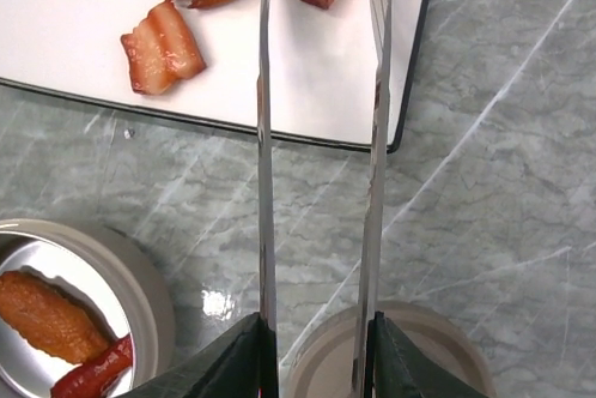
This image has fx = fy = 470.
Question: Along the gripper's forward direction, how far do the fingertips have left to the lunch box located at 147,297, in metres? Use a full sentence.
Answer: The forward offset of the lunch box located at 147,297 from the gripper's fingertips along the gripper's axis is 0.048 metres.

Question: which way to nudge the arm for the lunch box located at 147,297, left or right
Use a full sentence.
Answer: In this image, the lunch box located at 147,297 sits on the gripper's left.

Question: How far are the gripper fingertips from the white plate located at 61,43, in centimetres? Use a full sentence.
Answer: The white plate located at 61,43 sits 19.3 centimetres from the gripper's fingertips.

